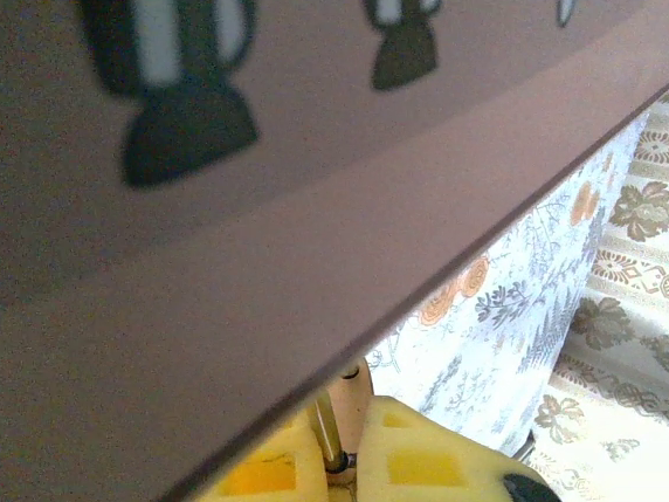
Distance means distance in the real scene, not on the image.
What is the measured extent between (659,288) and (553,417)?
20.9cm

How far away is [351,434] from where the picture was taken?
0.090m

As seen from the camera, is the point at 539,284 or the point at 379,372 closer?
the point at 379,372

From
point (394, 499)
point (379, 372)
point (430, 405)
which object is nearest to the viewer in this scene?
point (394, 499)

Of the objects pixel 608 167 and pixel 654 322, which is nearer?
pixel 608 167

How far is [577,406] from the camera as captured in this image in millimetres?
569

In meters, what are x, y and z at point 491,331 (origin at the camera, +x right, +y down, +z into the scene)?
(0.113, 0.058, 0.326)

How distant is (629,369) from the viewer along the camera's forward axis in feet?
1.736

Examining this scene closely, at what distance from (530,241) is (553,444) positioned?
40.4 cm

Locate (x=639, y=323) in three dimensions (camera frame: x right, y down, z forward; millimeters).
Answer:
(353, 84, 521)

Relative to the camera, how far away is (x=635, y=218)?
20.45 inches

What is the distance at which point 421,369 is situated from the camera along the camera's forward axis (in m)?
0.258

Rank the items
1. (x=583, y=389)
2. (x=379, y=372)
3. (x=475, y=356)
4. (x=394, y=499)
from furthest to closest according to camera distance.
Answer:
(x=583, y=389)
(x=475, y=356)
(x=379, y=372)
(x=394, y=499)

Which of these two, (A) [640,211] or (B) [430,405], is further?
(A) [640,211]

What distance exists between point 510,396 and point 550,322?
83 mm

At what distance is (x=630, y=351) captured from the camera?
0.527 meters

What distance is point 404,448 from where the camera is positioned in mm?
70

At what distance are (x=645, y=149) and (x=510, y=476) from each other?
57.5 cm

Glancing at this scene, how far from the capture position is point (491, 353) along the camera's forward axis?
0.344 metres

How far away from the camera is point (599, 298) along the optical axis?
0.548 m

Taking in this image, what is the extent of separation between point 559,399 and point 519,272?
35.1 cm

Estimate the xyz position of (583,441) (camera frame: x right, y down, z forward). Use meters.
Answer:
(0.314, 0.241, 0.567)

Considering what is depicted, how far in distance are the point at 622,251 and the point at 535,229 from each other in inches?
11.28
